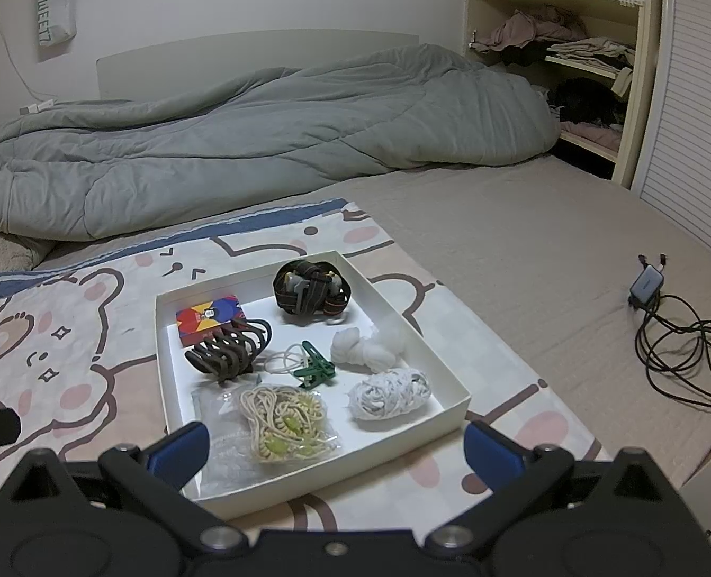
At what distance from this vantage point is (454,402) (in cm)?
37.4

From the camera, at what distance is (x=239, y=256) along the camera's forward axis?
0.642 meters

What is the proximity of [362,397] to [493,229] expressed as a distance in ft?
1.758

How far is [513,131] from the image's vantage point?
1.077 metres

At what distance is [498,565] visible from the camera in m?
0.044

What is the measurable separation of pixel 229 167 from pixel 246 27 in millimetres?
685

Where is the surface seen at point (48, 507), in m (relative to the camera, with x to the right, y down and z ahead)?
(-0.055, 0.038, 0.046)

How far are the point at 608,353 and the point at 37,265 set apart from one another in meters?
1.118

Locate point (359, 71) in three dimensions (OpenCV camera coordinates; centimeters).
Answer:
(1.8, -69.5, 112.0)

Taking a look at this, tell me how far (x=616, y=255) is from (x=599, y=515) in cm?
83.6

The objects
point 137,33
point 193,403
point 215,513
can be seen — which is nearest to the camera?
point 215,513

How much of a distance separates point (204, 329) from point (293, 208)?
40.2cm

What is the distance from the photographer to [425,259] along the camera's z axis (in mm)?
661

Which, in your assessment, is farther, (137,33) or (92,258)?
(137,33)

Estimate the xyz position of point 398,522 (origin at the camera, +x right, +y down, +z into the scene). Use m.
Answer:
(0.039, 0.199, 0.293)

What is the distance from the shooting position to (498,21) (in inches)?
53.53

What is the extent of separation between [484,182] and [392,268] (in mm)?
539

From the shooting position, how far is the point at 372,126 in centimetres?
94.3

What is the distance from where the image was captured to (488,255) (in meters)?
0.679

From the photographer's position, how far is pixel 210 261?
62.6 cm

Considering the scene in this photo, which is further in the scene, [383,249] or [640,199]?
[640,199]

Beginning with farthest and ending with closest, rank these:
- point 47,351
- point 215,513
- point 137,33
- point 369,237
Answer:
point 137,33
point 369,237
point 47,351
point 215,513
